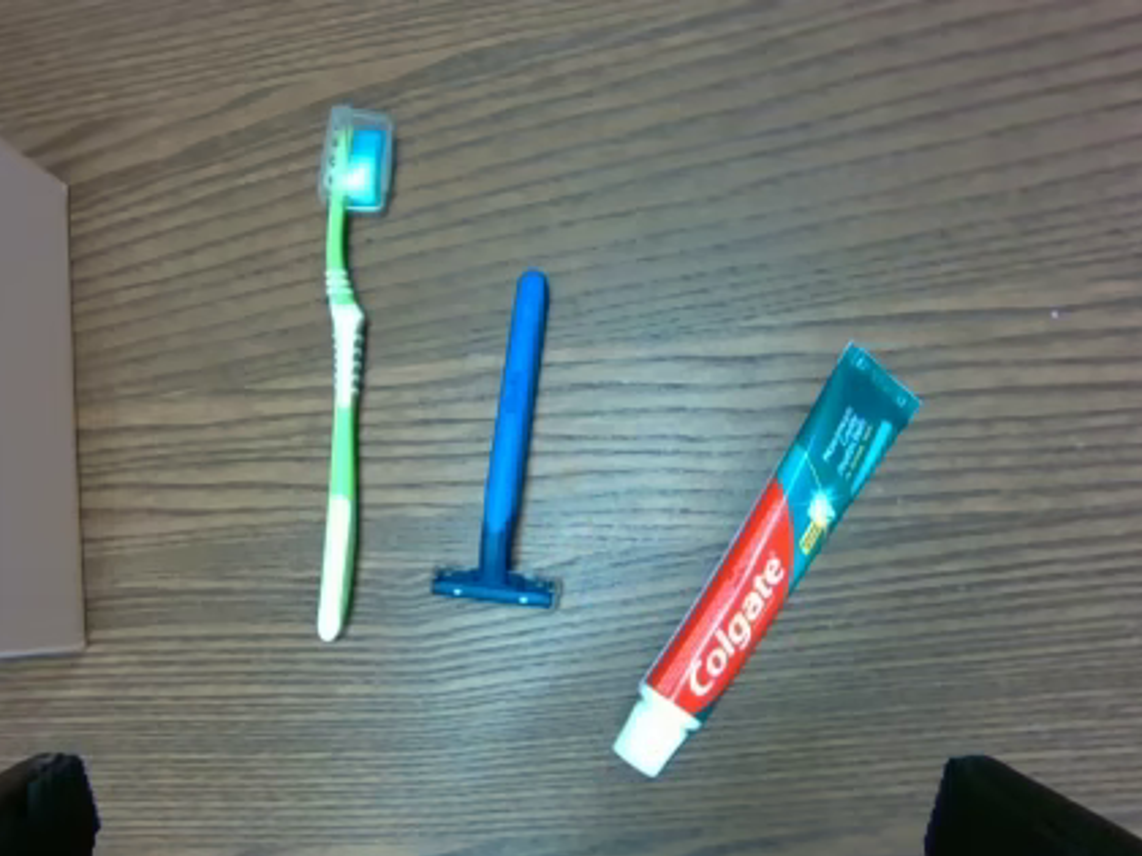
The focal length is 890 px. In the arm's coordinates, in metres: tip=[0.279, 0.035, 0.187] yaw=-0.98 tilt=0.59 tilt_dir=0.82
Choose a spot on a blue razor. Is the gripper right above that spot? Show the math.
Blue razor: at (490, 582)
Going straight down, the gripper lands at: (592, 676)
Error right in the picture ≈ -0.033 m
Error up in the picture ≈ 0.030 m
Picture right, in the arm's axes = (cos(yaw), sin(yaw)) = (cos(-0.98), sin(-0.98)) = (0.557, -0.830)
Picture up, in the arm's axes = (-sin(yaw), cos(yaw)) = (0.830, 0.557)
Move = error right · picture right + error up · picture up = -0.033 · (0.557, -0.830) + 0.030 · (0.830, 0.557) = (0.007, 0.044) m
Goal = tip + move = (0.279, 0.035) + (0.007, 0.044) = (0.286, 0.079) m
Length of the move = √(0.007² + 0.044²) = 0.045 m
Lined up (within 0.02 m)? 0.045 ≥ 0.02, so no
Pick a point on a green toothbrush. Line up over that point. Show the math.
Green toothbrush: at (357, 137)
Going straight down, the gripper lands at: (592, 676)
Error right in the picture ≈ -0.082 m
Error up in the picture ≈ 0.191 m
Picture right, in the arm's axes = (cos(yaw), sin(yaw)) = (cos(-0.98), sin(-0.98)) = (0.557, -0.830)
Picture up, in the arm's axes = (-sin(yaw), cos(yaw)) = (0.830, 0.557)
Move = error right · picture right + error up · picture up = -0.082 · (0.557, -0.830) + 0.191 · (0.830, 0.557) = (0.113, 0.174) m
Goal = tip + move = (0.279, 0.035) + (0.113, 0.174) = (0.392, 0.209) m
Length of the move = √(0.113² + 0.174²) = 0.207 m
Already lined up (within 0.02 m)? 0.207 ≥ 0.02, so no
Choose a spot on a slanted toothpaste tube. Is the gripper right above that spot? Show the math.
Slanted toothpaste tube: at (866, 406)
Going straight down, the gripper lands at: (592, 676)
Error right in the picture ≈ 0.086 m
Error up in the picture ≈ 0.084 m
Picture right, in the arm's axes = (cos(yaw), sin(yaw)) = (cos(-0.98), sin(-0.98)) = (0.557, -0.830)
Picture up, in the arm's axes = (-sin(yaw), cos(yaw)) = (0.830, 0.557)
Move = error right · picture right + error up · picture up = 0.086 · (0.557, -0.830) + 0.084 · (0.830, 0.557) = (0.118, -0.025) m
Goal = tip + move = (0.279, 0.035) + (0.118, -0.025) = (0.397, 0.010) m
Length of the move = √(0.118² + (-0.025)²) = 0.121 m
Lined up (within 0.02 m)? 0.121 ≥ 0.02, so no
